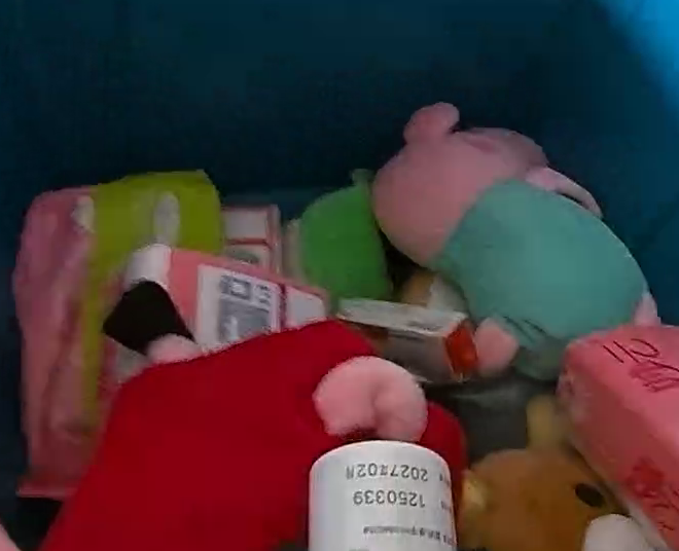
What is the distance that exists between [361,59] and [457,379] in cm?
17.8

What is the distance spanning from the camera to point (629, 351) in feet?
0.75

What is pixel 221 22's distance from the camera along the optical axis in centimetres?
29.0

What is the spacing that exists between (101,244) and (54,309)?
36 mm

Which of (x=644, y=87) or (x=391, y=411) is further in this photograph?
(x=644, y=87)

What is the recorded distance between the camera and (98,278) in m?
0.27

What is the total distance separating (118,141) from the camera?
328 mm

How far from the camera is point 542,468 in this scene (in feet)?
0.75

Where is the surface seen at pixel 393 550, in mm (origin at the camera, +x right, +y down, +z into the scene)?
(9, 46, 98)

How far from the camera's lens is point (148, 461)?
0.444 ft

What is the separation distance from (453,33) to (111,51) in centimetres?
17.6

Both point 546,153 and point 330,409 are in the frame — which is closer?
point 330,409

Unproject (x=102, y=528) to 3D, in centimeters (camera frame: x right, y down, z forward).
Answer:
(-5.4, 5.4, 12.6)

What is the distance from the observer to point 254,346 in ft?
0.52

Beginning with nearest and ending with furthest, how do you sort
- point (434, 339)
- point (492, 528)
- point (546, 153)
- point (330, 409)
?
point (330, 409)
point (492, 528)
point (434, 339)
point (546, 153)

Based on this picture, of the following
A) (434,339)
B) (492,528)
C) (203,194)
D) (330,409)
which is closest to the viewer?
(330,409)

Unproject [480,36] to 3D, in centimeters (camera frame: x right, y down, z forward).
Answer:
(7.5, -13.6, 32.9)

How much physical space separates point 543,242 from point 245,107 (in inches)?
6.75

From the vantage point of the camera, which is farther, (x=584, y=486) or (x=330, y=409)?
(x=584, y=486)

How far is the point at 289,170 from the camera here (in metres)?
0.38

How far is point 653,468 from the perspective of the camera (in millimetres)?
193

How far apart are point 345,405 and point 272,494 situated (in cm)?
2.6

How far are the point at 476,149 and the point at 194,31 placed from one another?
15.6 centimetres
